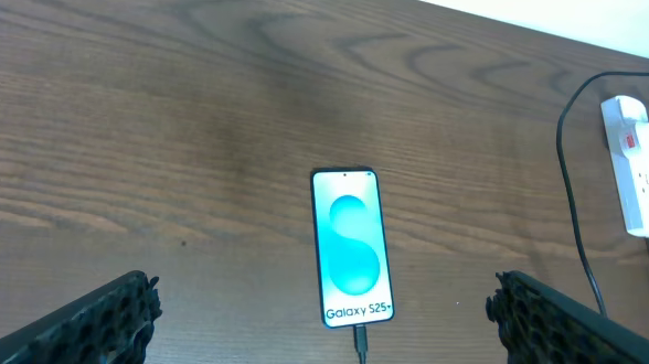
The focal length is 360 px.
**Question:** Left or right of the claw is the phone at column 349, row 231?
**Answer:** right

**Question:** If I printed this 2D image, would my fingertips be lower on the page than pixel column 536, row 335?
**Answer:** no

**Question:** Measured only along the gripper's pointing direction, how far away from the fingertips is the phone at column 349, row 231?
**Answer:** 23.5 centimeters

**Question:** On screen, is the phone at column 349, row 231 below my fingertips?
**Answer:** no

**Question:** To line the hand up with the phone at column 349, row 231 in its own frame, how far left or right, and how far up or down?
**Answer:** right by 2.9 centimeters, down by 15.3 centimeters

